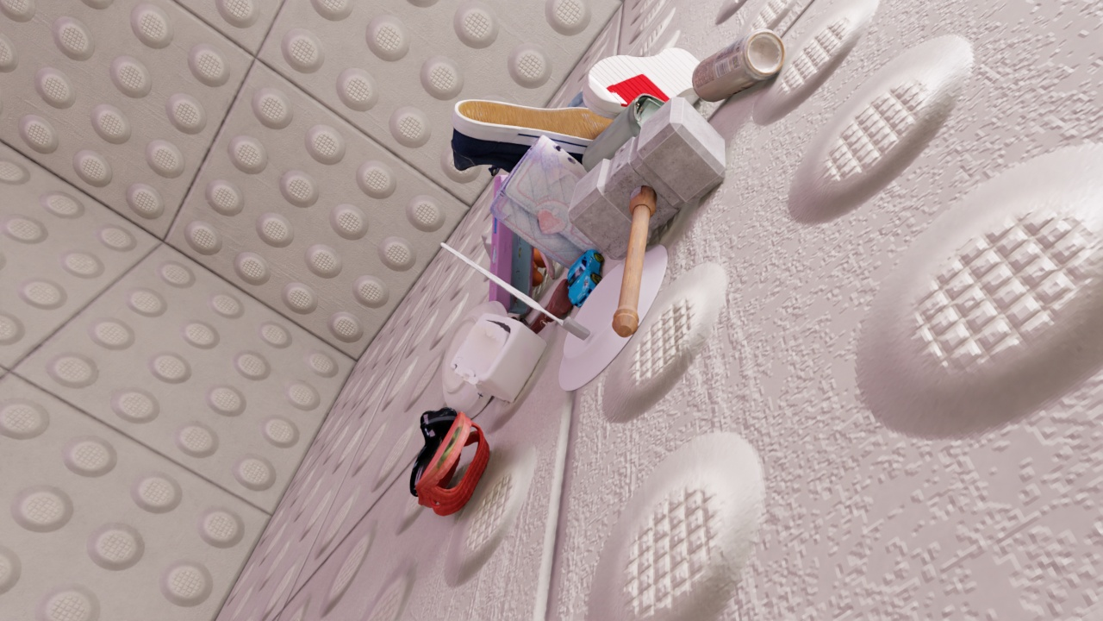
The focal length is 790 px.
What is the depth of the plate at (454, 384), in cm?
116.3
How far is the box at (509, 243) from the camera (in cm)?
122.0
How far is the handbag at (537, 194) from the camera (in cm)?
105.4
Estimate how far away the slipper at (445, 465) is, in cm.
92.5
